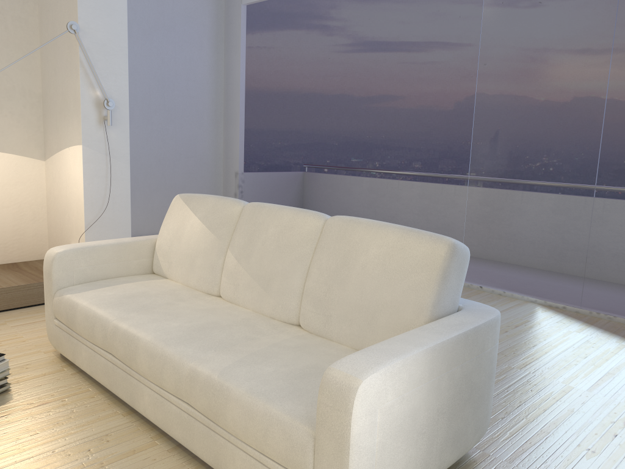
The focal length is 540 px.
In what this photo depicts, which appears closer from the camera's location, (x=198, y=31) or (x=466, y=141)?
(x=198, y=31)

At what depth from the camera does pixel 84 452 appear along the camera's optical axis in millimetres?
1998

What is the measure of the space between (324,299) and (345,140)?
7911 millimetres

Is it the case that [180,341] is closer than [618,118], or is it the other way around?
[180,341]

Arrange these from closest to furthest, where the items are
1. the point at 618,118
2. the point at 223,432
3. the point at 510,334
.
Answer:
the point at 223,432
the point at 510,334
the point at 618,118

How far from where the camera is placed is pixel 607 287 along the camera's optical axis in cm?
386

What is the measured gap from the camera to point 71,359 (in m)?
2.70

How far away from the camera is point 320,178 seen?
23.8 ft

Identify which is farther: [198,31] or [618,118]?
[198,31]

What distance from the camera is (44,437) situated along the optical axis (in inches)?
82.1

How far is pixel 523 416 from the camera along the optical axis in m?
2.40

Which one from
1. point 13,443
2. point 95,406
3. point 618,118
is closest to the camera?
point 13,443

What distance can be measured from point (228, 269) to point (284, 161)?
7.50 metres

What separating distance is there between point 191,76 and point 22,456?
5187 millimetres

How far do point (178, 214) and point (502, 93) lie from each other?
108 inches

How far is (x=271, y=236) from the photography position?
2499 millimetres

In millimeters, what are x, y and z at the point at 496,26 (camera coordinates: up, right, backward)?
(1636, 1449, -4261)

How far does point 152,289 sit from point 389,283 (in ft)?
4.43

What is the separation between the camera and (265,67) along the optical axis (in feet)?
32.0

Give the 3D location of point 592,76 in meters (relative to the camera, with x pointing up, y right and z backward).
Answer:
(1.11, 1.97, -3.81)

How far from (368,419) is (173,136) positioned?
546 cm

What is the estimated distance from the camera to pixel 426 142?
31.9ft

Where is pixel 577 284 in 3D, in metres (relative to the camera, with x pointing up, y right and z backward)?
(-0.37, 1.96, -4.01)
